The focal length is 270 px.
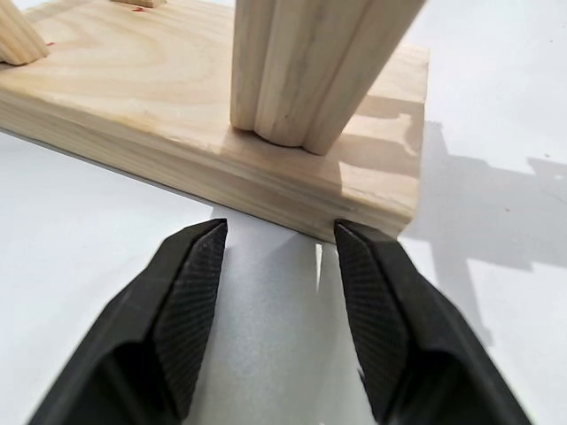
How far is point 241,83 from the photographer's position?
0.084 meters

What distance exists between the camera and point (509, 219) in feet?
0.422

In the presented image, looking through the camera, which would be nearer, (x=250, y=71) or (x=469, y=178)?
(x=250, y=71)

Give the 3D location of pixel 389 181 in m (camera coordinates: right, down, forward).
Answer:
(0.037, -0.014, 0.092)

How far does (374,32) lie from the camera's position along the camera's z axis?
0.207 ft

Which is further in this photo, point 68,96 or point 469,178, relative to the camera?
point 469,178

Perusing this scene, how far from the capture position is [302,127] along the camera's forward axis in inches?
3.50

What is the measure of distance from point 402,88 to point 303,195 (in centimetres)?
8.6

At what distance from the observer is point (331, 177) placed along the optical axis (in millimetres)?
91

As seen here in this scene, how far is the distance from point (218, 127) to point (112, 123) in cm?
4.1

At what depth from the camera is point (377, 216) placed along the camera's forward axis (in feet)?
0.301

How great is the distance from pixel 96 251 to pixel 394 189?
11.5 cm

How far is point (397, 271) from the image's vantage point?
0.062 m

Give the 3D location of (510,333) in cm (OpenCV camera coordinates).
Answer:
(8.2, 4.0, 9.5)

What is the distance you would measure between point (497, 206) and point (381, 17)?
117mm

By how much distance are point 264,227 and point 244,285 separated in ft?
0.087

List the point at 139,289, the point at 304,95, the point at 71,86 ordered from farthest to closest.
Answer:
the point at 71,86 > the point at 304,95 > the point at 139,289

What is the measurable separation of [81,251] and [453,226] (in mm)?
159

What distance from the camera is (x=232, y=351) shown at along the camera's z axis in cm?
8.8

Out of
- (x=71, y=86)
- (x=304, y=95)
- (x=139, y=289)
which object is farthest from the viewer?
(x=71, y=86)

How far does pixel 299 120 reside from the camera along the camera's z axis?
0.087 meters

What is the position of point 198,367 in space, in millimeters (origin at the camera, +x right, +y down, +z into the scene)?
(-22, 38, 70)

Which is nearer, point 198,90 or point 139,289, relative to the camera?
point 139,289
